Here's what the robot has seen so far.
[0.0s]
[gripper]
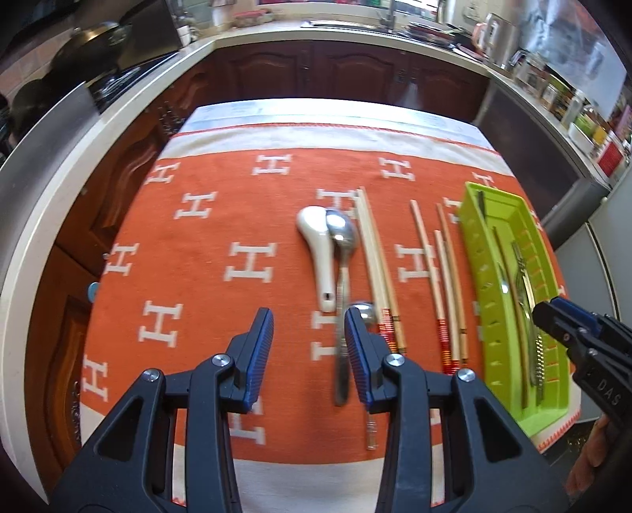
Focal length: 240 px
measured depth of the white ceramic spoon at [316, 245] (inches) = 9
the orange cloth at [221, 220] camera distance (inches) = 10
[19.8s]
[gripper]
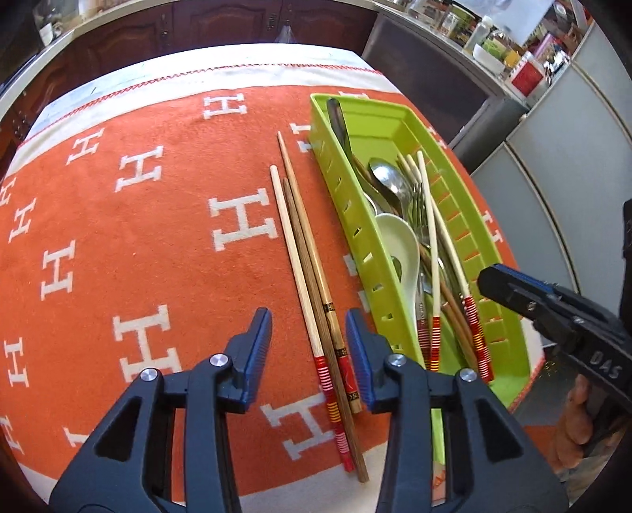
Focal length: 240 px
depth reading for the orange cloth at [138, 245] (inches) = 6
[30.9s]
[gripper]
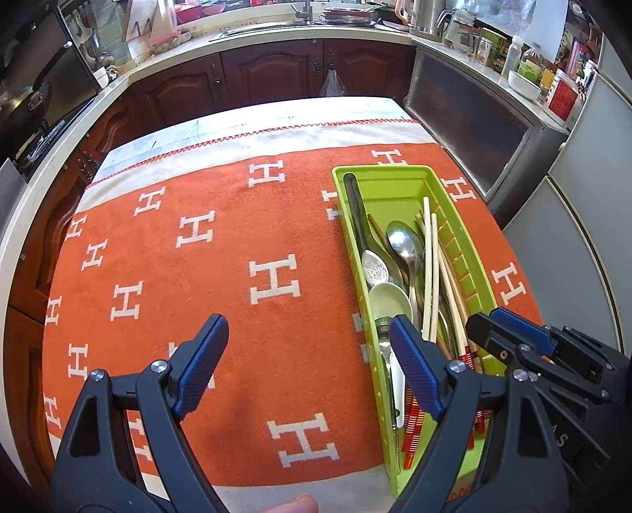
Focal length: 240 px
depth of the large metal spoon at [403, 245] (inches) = 9
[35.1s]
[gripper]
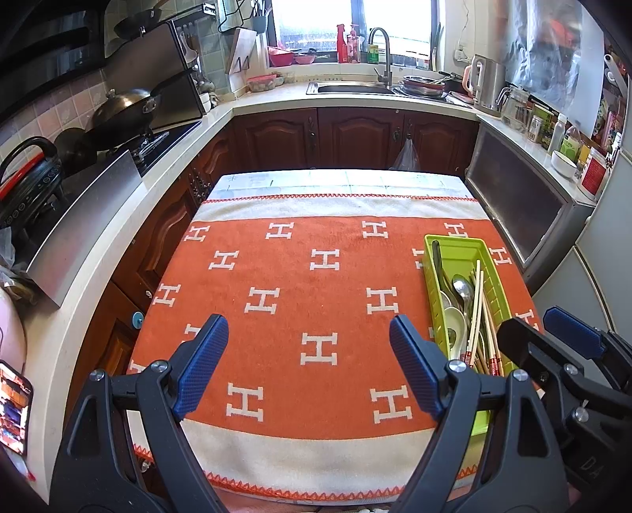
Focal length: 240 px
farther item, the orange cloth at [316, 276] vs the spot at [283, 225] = spot at [283, 225]
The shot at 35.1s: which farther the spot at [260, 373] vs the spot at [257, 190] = spot at [257, 190]
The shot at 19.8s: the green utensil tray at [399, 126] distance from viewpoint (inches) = 9
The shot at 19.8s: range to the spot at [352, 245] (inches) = 7
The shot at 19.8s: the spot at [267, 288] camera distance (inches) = 6
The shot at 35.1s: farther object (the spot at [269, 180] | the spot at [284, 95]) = spot at [284, 95]
